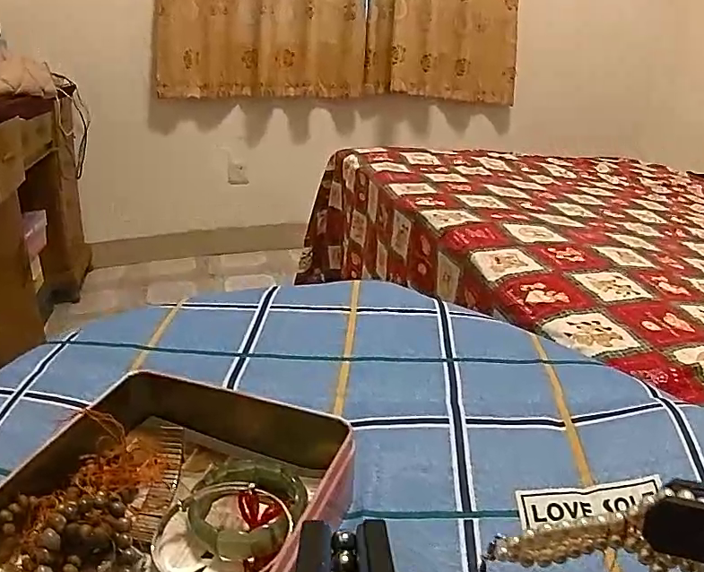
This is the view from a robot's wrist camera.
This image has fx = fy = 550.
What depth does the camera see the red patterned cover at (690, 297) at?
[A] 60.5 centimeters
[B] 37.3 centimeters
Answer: [A] 60.5 centimeters
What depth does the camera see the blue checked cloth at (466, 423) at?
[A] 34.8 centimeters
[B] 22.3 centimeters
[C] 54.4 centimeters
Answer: [A] 34.8 centimeters
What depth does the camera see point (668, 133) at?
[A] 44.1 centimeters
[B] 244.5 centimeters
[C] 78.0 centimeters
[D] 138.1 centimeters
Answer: [B] 244.5 centimeters
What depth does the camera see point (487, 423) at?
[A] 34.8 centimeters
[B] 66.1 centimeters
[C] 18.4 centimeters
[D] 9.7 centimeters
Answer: [A] 34.8 centimeters
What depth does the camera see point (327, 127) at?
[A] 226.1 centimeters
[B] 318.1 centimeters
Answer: [A] 226.1 centimeters
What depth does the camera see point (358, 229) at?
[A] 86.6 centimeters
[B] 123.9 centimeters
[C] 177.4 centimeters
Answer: [B] 123.9 centimeters
